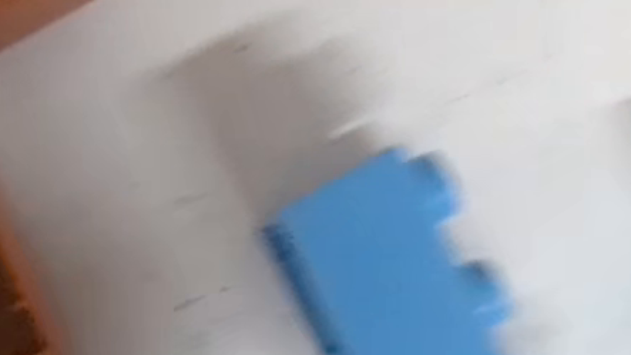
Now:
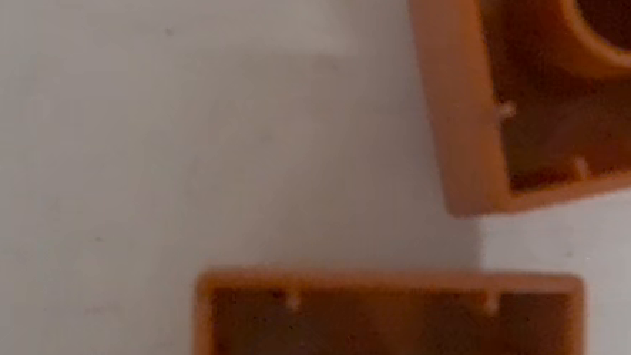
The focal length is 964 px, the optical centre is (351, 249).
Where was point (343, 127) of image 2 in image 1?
out of view
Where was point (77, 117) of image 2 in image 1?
out of view
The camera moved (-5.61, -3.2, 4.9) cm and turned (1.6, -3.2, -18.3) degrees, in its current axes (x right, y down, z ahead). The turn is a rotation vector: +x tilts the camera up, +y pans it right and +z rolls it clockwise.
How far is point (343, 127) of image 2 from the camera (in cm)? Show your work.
In image 1: out of view, so can't triangulate
Depth ≈ 10.0 cm
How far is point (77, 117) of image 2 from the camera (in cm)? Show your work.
In image 1: out of view, so can't triangulate
Depth ≈ 9.7 cm
